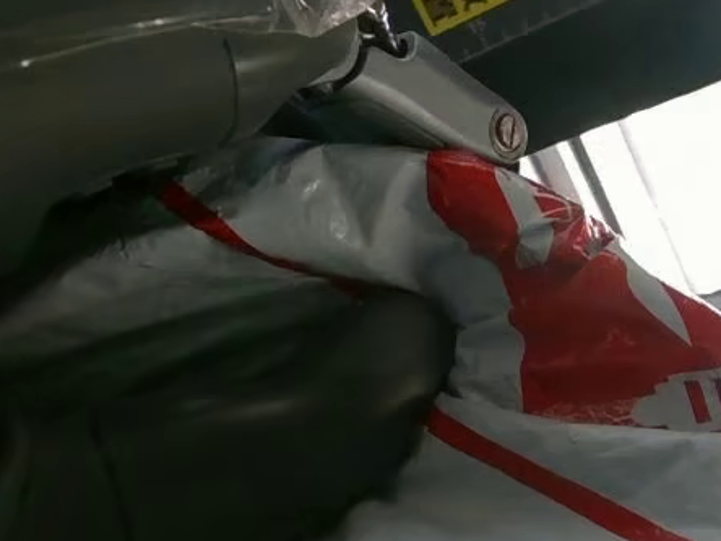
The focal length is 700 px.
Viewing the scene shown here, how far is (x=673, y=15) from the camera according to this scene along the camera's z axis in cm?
25.0

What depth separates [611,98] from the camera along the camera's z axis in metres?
0.28

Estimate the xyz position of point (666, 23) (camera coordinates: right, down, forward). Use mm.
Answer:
(117, -95, 253)

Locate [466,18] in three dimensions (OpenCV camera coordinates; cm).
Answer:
(4.4, -10.3, 28.5)

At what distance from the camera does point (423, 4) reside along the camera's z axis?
0.29 m

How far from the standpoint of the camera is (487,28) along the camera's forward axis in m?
0.28

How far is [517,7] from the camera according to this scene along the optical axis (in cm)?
27.4

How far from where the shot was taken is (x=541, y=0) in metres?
0.27

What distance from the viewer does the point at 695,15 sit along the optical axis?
0.25m

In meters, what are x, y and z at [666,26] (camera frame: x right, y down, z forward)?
(0.117, -0.093, 0.253)

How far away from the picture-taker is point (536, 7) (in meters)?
0.27

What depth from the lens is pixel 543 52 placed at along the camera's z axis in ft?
0.92
